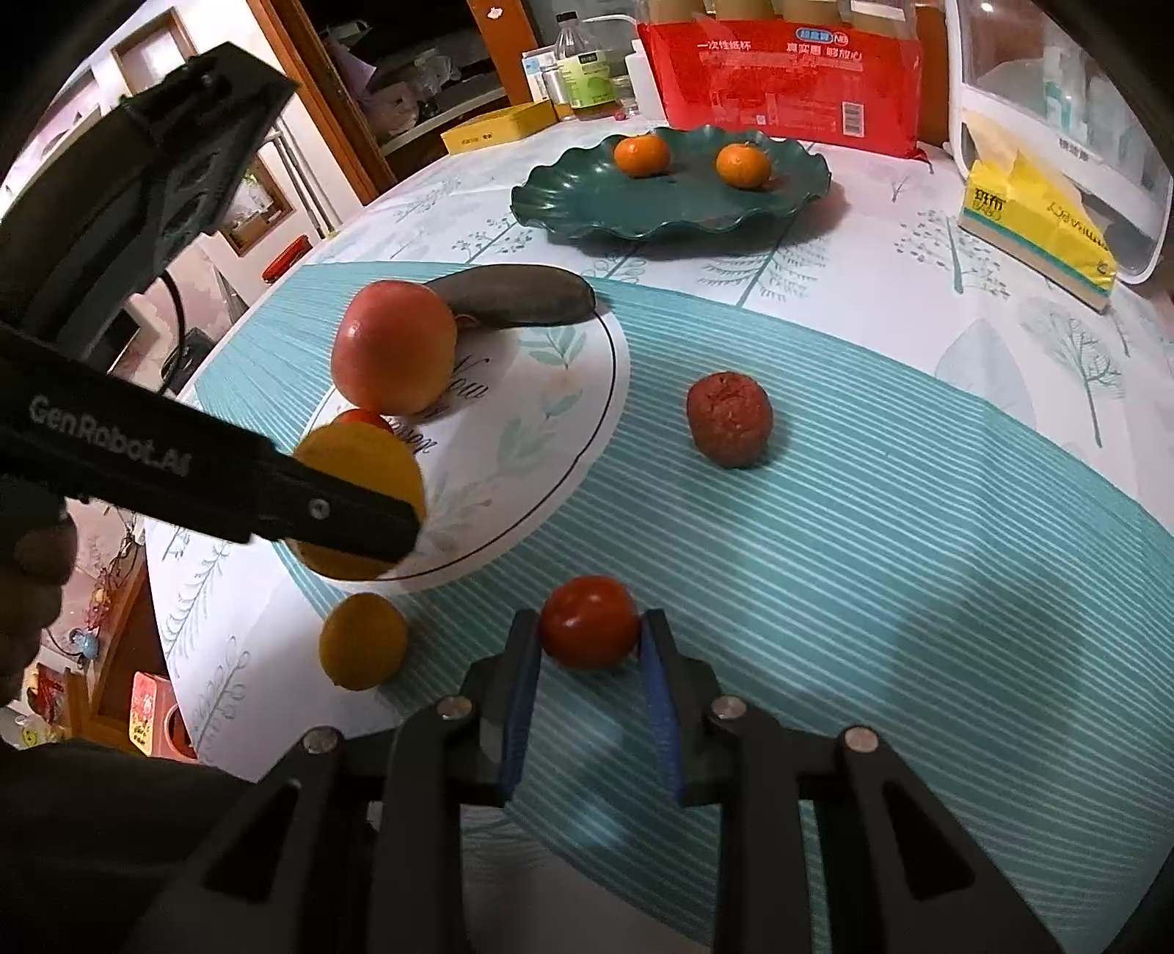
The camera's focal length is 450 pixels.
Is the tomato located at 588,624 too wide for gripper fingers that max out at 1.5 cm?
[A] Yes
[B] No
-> A
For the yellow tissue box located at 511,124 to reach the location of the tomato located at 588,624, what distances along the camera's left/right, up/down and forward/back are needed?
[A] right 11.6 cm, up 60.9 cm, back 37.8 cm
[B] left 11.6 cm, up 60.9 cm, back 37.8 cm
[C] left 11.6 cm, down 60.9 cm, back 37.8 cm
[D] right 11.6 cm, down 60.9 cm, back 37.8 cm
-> D
